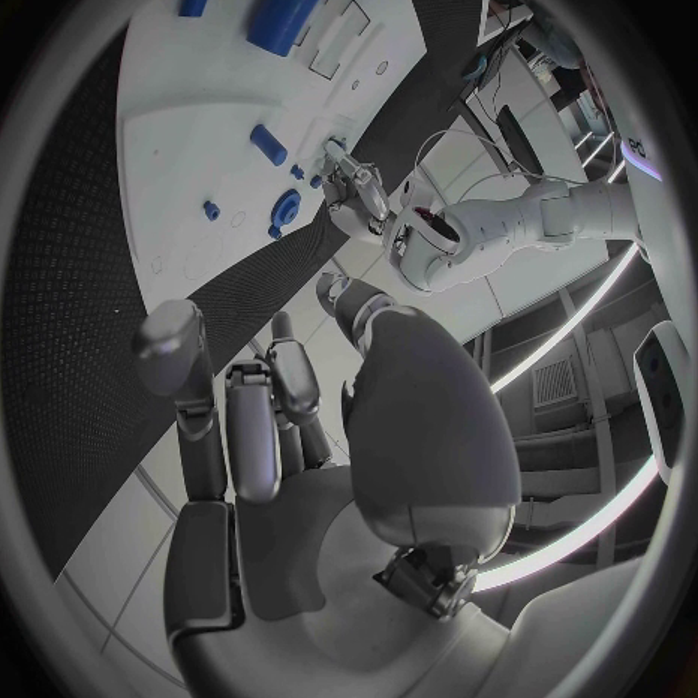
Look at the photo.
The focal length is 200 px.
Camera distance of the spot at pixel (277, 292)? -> 25.8 in
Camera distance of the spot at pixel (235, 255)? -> 10.3 in
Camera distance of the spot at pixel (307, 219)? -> 16.0 in
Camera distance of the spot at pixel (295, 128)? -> 6.4 in
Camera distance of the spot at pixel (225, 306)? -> 14.2 in
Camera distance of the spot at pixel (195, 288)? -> 8.6 in
